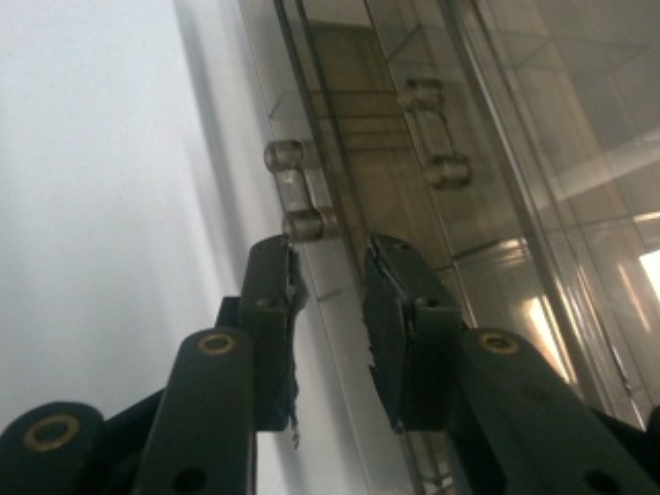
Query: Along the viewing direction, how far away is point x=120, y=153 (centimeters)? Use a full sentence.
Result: Point x=120, y=153 sits 17.8cm from the camera.
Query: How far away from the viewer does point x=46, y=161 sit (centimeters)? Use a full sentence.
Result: The camera is separated from point x=46, y=161 by 16.5cm.
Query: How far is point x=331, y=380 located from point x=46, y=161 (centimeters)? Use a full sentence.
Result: The direct distance between point x=331, y=380 and point x=46, y=161 works out to 14.5cm.
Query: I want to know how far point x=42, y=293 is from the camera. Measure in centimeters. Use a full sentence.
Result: Point x=42, y=293 is at a depth of 15.3cm.
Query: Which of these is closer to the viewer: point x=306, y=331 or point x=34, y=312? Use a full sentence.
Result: Measured from the camera, the closer of point x=306, y=331 and point x=34, y=312 is point x=34, y=312.
